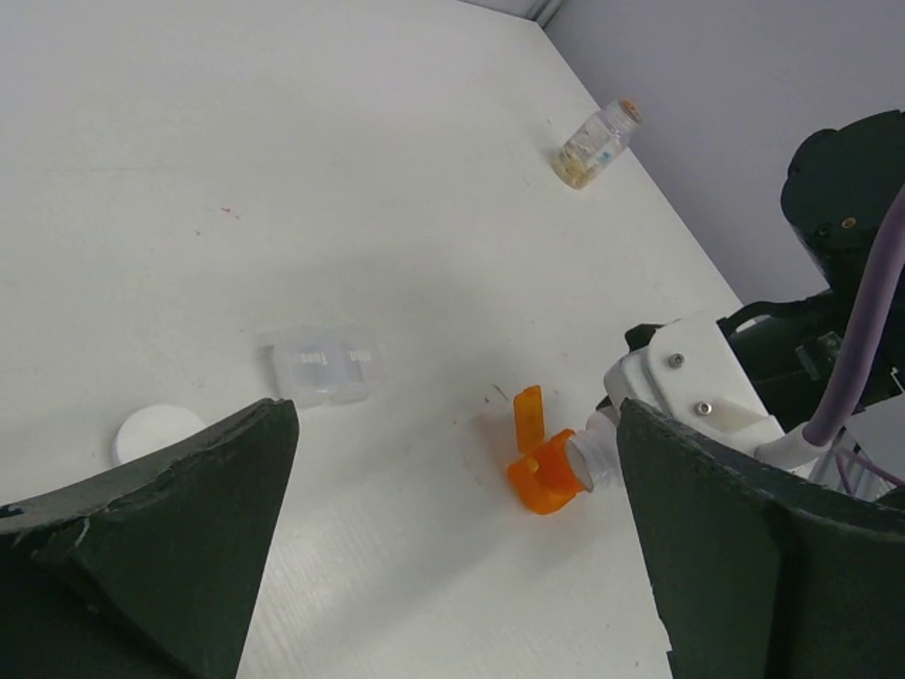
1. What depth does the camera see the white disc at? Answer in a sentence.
It's roughly 10.2 in from the lens.
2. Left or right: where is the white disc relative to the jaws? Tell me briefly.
Going by the photo, left.
